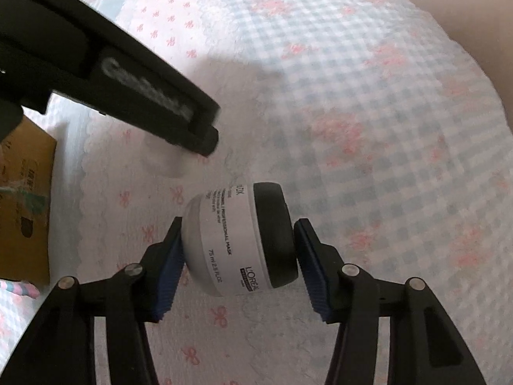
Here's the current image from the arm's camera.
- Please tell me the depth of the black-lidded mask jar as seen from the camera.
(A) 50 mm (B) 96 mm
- B
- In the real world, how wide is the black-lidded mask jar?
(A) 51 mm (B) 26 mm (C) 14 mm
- A
